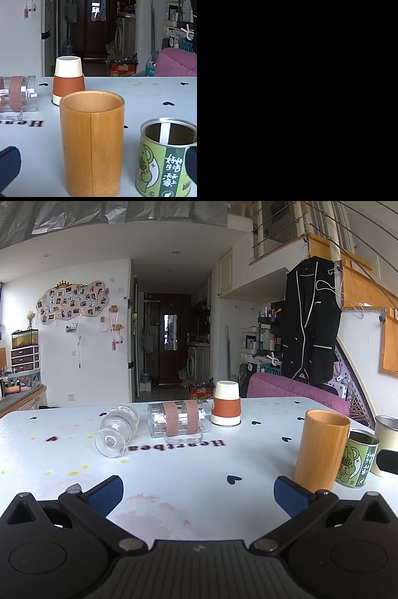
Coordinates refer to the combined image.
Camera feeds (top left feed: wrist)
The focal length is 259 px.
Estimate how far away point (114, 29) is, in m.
4.648
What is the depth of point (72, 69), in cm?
55.7
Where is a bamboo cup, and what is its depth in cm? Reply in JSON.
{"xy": [91, 145], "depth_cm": 25.4}
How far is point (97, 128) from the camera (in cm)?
24.9
